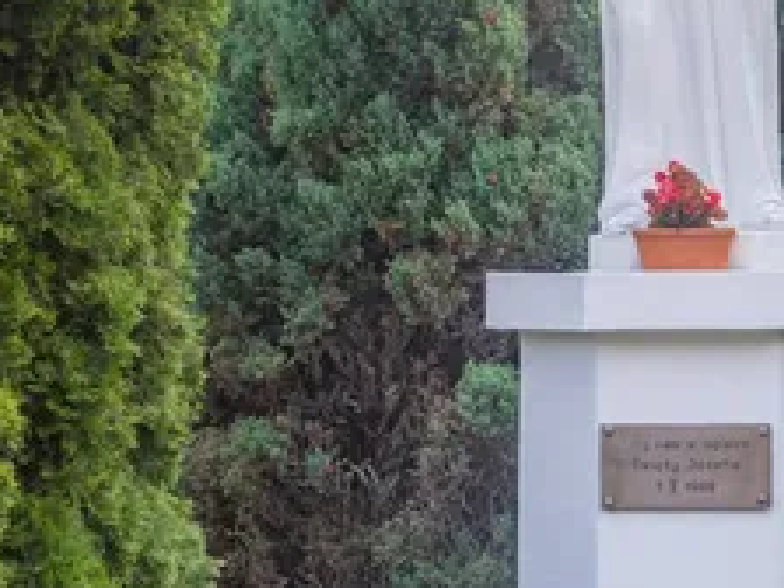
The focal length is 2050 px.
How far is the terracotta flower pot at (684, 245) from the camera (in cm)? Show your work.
Opposite edges: (635, 248), (734, 246)
Actual size ≈ 23.5 cm
Size in the image = √((734 − 635)² + (248 − 246)²) = 99 px
Depth = focal length × actual size ÷ size in the image = 2050 × 23.5 ÷ 99 = 486.6 cm
